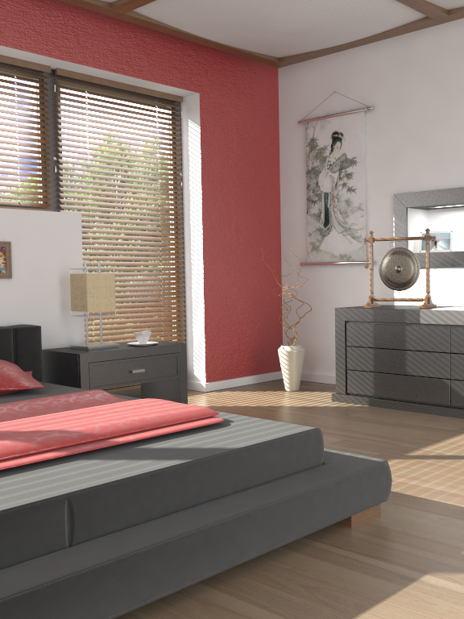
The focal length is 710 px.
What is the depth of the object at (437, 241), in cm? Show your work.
Edge pixels: (420, 242), (451, 242)
Actual span ≈ 21.0 cm
Apparent span = 451 − 420 = 31 px
Depth = focal length × actual span ÷ apparent span = 710 × 21.0 ÷ 31 = 481.0 cm
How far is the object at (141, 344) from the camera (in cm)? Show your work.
Edge pixels: (127, 344), (158, 342)
Actual span ≈ 18.6 cm
Apparent span = √((158 − 127)² + (344 − 342)²) = 31 px
Depth = focal length × actual span ÷ apparent span = 710 × 18.6 ÷ 31 = 426.0 cm
